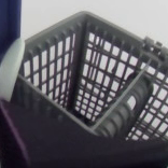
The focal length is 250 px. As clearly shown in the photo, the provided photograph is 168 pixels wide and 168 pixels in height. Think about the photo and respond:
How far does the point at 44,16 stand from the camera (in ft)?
1.180

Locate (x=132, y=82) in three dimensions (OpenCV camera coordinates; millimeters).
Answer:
(30, 0, 149)

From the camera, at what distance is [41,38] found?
149mm

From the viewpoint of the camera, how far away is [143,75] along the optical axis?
0.515 feet

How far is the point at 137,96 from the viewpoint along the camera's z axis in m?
0.153

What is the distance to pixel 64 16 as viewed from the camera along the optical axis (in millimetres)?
365

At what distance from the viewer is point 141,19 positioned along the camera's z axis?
38.4 cm

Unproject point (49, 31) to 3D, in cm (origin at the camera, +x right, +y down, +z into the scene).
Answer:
(-2.1, -3.3, 15.2)

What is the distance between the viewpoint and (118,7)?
1.320ft

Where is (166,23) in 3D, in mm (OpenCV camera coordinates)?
(143, -92, 389)

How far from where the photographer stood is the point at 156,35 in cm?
36.2

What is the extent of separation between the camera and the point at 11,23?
0.336 feet
